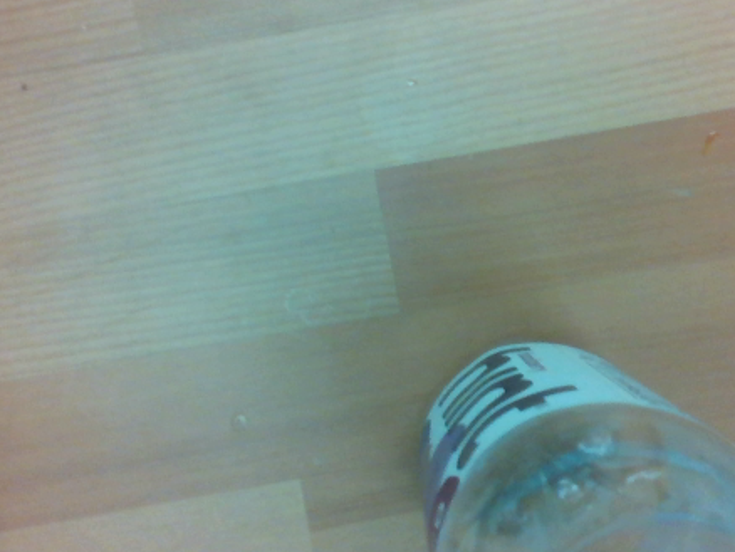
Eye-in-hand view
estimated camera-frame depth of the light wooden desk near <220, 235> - 30.8 centimeters
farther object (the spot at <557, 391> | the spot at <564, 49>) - the spot at <564, 49>
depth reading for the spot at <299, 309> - 30.9 centimeters
